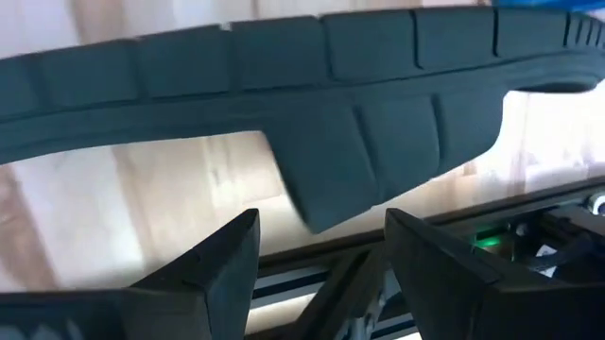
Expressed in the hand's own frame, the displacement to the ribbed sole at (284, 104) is 0.6 inches left, 1.7 inches up and 0.5 inches back.
